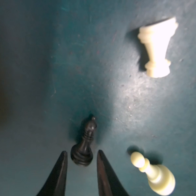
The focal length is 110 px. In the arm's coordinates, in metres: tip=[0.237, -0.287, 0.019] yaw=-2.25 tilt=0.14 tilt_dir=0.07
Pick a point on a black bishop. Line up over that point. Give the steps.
Black bishop: pixel (87, 132)
Where the gripper would land: (82, 158)
Gap right in the picture ≈ 0.004 m
Gap up in the picture ≈ 0.024 m
Picture right, in the arm's axes = (cos(yaw), sin(yaw)) = (cos(-2.25), sin(-2.25)) = (-0.628, -0.778)
Picture up, in the arm's axes = (-sin(yaw), cos(yaw)) = (0.778, -0.628)
Move = gap right · picture right + gap up · picture up = 0.004 · (-0.628, -0.778) + 0.024 · (0.778, -0.628) = (0.016, -0.018) m
New position = tip + move = (0.237, -0.287) + (0.016, -0.018) = (0.253, -0.305) m
Distance to move = √(0.016² + (-0.018)²) = 0.024 m
Lined up before the move (within 0.02 m)? 0.024 ≥ 0.02, so no
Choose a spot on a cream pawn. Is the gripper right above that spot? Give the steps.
Cream pawn: pixel (153, 175)
Where the gripper would land: (82, 158)
Gap right in the picture ≈ 0.059 m
Gap up in the picture ≈ -0.009 m
Picture right, in the arm's axes = (cos(yaw), sin(yaw)) = (cos(-2.25), sin(-2.25)) = (-0.628, -0.778)
Picture up, in the arm's axes = (-sin(yaw), cos(yaw)) = (0.778, -0.628)
Move = gap right · picture right + gap up · picture up = 0.059 · (-0.628, -0.778) + (-0.009) · (0.778, -0.628) = (-0.044, -0.040) m
New position = tip + move = (0.237, -0.287) + (-0.044, -0.040) = (0.193, -0.327) m
Distance to move = √((-0.044)² + (-0.040)²) = 0.059 m
Lined up (within 0.02 m)? 0.059 ≥ 0.02, so no
